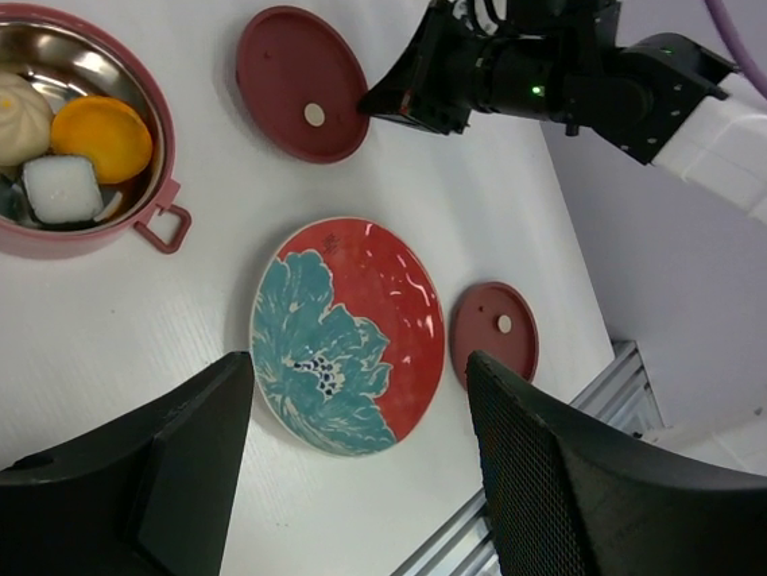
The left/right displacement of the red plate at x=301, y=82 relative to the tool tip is 2 inches to the left.
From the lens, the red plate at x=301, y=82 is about 19 inches away.
